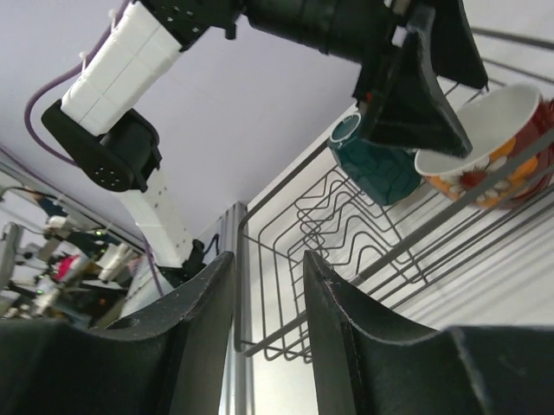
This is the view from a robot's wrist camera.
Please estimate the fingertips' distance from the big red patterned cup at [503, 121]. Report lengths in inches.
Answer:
11.7in.
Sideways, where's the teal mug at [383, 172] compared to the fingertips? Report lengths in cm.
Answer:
That's 13.4cm right.
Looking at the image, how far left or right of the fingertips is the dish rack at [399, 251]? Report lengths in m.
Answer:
For the dish rack at [399, 251]: 0.104m right.
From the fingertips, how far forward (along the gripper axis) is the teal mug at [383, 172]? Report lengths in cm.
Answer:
It's 21.7cm.
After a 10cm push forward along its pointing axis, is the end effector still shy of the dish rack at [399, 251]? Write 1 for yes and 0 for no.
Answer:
0
